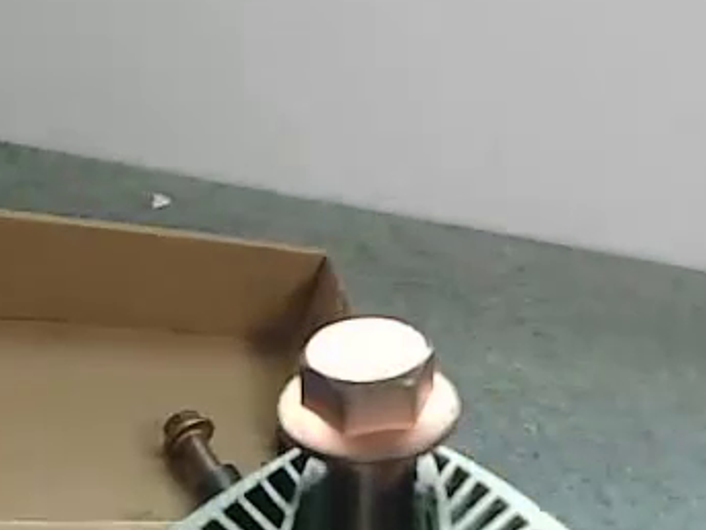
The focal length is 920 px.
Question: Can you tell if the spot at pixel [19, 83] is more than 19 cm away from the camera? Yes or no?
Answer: yes

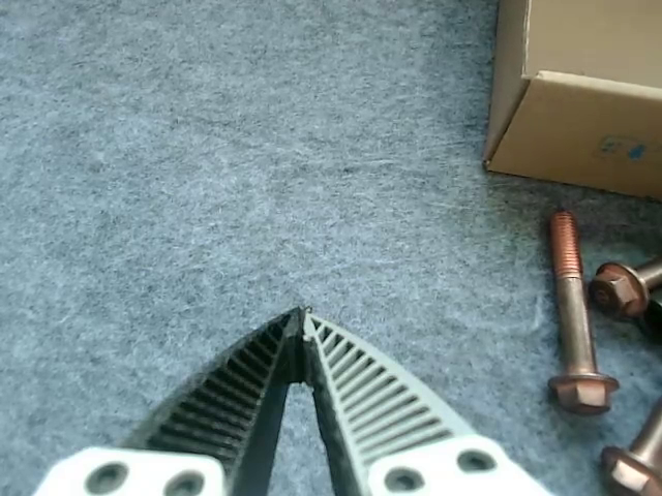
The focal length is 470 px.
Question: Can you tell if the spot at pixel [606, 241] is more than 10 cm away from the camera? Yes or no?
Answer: yes

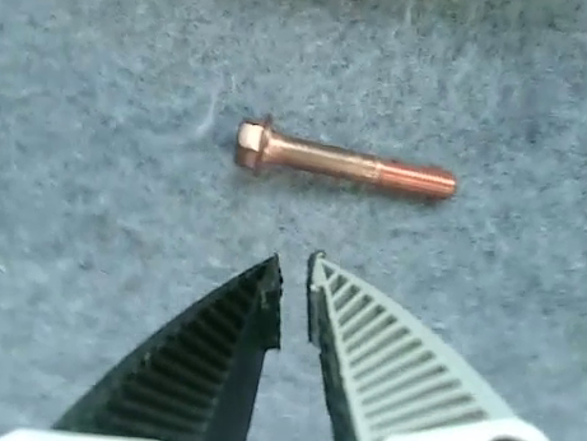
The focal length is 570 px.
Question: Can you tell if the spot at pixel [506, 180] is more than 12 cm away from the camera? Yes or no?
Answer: yes

